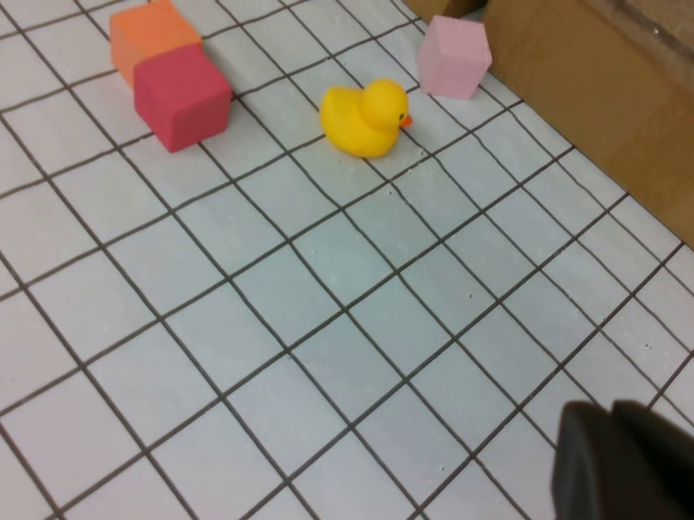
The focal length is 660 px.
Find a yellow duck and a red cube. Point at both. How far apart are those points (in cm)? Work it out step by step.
Yellow duck: at (362, 119), depth ≈ 38.0 cm
Red cube: at (184, 94), depth ≈ 34.0 cm
Difference in the image plane ≈ 9.2 cm
Depth difference = 38.0 - 34.0 = 4.0 cm
Straight-line distance = √(difference in the image plane² + depth difference²) = √(9.2² + 4.0²) = 10.0 cm
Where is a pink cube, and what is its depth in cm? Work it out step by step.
Position in the image: (453, 59)
Edges: (419, 52), (491, 64)
Size in the image = √((491 - 419)² + (64 - 52)²) = 73 px
Real size ≈ 4.9 cm
Distance from the camera = focal length × real size / size in the image = 660 × 4.9 / 73 = 44.3 cm
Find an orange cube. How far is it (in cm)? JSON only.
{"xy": [153, 29], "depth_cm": 35.5}
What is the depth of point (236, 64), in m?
0.406
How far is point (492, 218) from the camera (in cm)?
40.3
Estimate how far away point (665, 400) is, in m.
0.374
